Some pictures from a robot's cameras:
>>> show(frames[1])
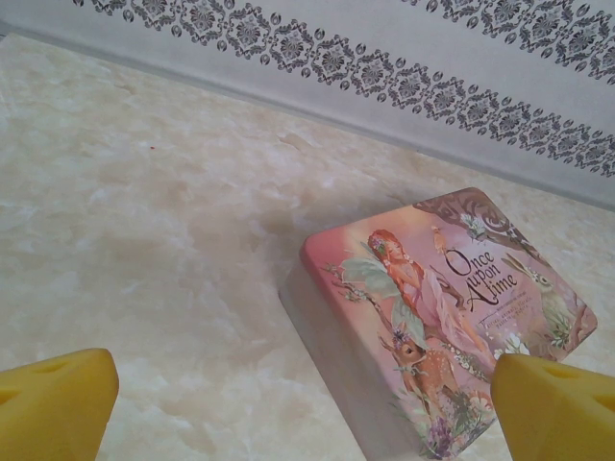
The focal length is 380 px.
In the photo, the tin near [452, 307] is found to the right of the gripper.
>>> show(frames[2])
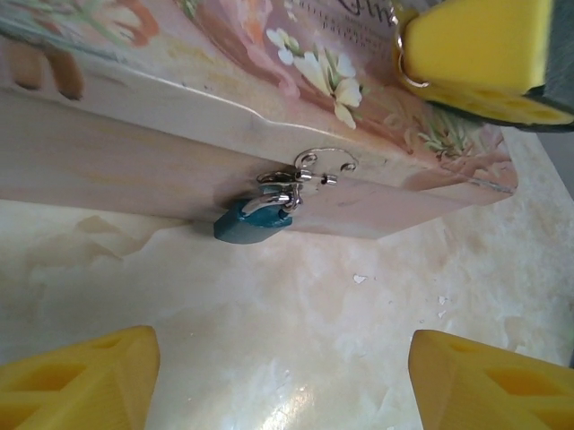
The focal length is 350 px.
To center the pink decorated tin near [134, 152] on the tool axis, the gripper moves 1.7 inches left and 1.8 inches up.
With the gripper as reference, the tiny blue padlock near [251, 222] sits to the left.
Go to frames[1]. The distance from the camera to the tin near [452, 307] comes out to 12.0 inches.
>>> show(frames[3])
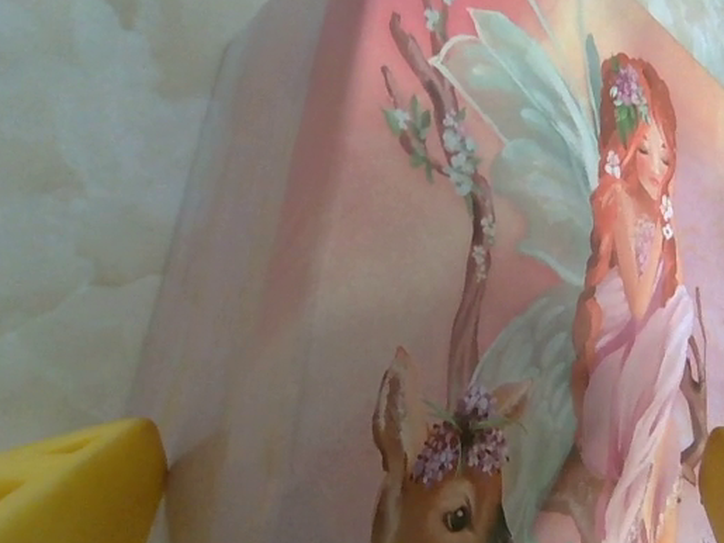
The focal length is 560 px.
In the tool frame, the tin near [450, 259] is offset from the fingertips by 0.1 inches right, 1.3 inches up and 0.2 inches forward.
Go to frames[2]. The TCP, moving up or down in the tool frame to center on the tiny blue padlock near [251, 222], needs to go 0.4 inches up.
